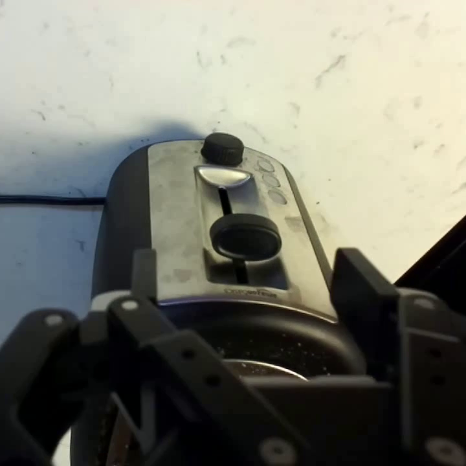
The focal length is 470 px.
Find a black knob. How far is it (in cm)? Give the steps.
Position in the image: (222, 151)
Edges: (202, 145), (243, 152)
Span in pixels = √((243 − 202)² + (152 − 145)²) = 42 px
Actual span ≈ 2.7 cm
Distance = focal length × actual span ÷ span in pixels = 470 × 2.7 ÷ 42 = 30.2 cm
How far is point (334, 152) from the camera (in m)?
0.369
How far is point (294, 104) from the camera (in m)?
0.346
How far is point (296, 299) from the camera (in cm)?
23.2
